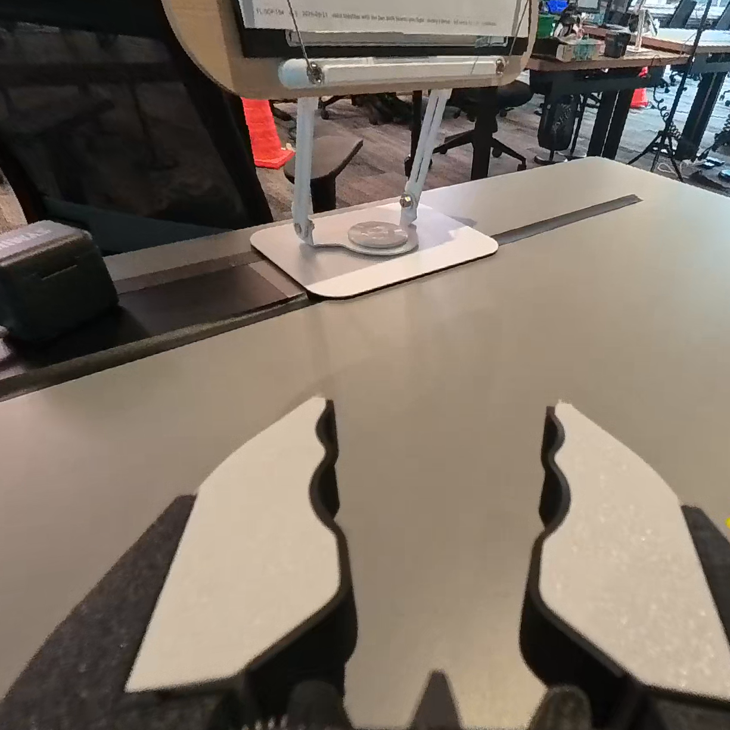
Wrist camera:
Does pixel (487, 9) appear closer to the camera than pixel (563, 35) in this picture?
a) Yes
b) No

a) Yes

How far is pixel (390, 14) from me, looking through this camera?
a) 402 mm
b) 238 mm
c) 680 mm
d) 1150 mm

a) 402 mm

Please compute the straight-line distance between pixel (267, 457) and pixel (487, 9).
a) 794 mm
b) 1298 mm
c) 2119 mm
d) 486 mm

d) 486 mm

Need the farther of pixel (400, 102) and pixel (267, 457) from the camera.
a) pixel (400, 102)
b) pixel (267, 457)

a) pixel (400, 102)

